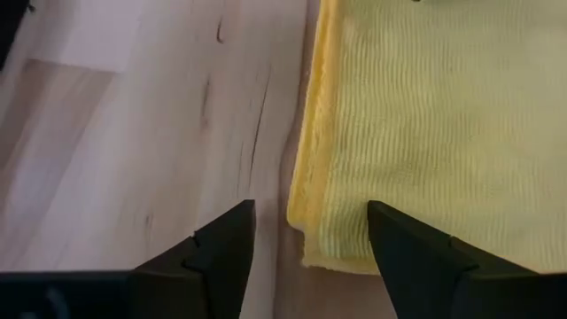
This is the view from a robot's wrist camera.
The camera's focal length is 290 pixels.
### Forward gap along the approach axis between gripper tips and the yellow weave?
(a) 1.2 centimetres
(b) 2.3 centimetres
(b) 2.3 centimetres

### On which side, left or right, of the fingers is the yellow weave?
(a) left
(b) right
(b) right

